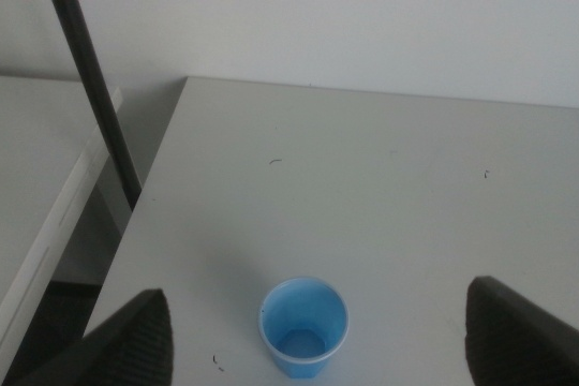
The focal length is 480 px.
Seen from in front of a backlit sign showing this photo, does the cup at (303, 312) appear to the left or right of the black pole at (87, 69)?
right

If this photo were flipped left-to-right, would the cup at (303, 312) appear to the left or right of the black pole at (87, 69)?
left

If the picture were mirrored top-to-bottom, would the cup at (303, 312) then sit nearer the top edge than the black pole at (87, 69)?
yes

